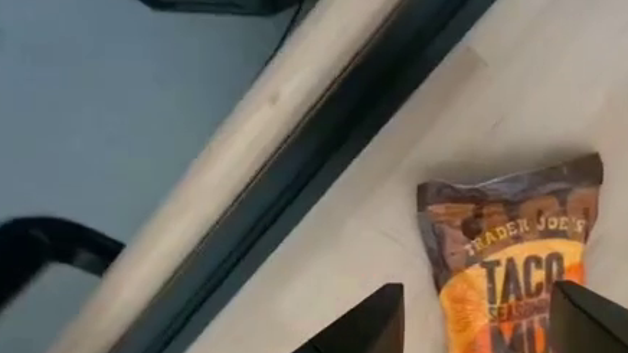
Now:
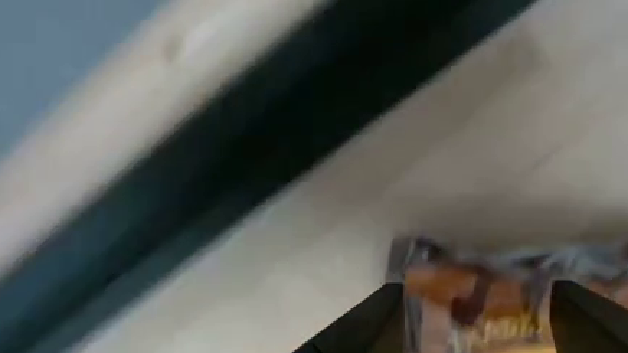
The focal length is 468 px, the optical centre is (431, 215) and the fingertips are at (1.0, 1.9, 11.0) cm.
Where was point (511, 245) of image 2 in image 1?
[493, 177]
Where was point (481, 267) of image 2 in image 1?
[476, 197]
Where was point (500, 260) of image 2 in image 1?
[488, 188]
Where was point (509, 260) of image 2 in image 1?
[493, 187]
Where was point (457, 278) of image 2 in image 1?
[461, 210]
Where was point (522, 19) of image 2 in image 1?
[465, 38]
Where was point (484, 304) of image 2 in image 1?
[482, 222]
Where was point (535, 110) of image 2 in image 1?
[487, 91]
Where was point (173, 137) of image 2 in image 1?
[281, 149]
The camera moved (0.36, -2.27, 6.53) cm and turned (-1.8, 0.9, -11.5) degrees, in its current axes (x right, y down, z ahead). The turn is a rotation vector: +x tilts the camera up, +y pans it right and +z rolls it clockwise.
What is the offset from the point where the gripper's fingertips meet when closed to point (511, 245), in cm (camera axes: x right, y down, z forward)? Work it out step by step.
Same point in image 1: (493, 177)
Lens distortion: small
With the camera's turn undone = (493, 177) rotated by (1.8, -0.9, 11.5) degrees = (494, 175)
Disparity in y = 175 - 245 = -70 px
Pixels from centre = 175 - 215 = -40 px
Depth = (focal length * move down - pixels from centre * move ahead) / disparity = (468 * (-2.27) - (-40) * 6.53) / (-70) = (-1062.36 - (-261.2)) / (-70) = -801.16 / (-70) = 11.4 cm
Right of the camera = (x - centre x) * depth / focal length = (511 - 431) * 11.4 / 468 = 1.9 cm
Down from the camera = (y - centre y) * depth / focal length = (245 - 215) * 11.4 / 468 = 0.7 cm
Offset = (right, down, depth) - fingertips = (1.9, 0.7, 11.4) - (1.0, 1.9, 11.0) = (0.9, -1.2, 0.4) cm
Between the fingers? maybe
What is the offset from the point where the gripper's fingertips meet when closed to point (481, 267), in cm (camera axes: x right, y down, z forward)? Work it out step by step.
Same point in image 1: (476, 197)
Lens distortion: small
With the camera's turn undone = (476, 197) rotated by (1.8, -0.9, 11.5) degrees = (473, 191)
Disparity in y = 191 - 267 = -76 px
Pixels from centre = 191 - 215 = -24 px
Depth = (focal length * move down - pixels from centre * move ahead) / disparity = (468 * (-2.27) - (-24) * 6.53) / (-76) = (-1062.36 - (-156.72)) / (-76) = -905.64 / (-76) = 11.9 cm
Right of the camera = (x - centre x) * depth / focal length = (481 - 431) * 11.9 / 468 = 1.3 cm
Down from the camera = (y - centre y) * depth / focal length = (267 - 215) * 11.9 / 468 = 1.3 cm
Offset = (right, down, depth) - fingertips = (1.3, 1.3, 11.9) - (1.0, 1.9, 11.0) = (0.3, -0.6, 0.9) cm
Between the fingers? maybe
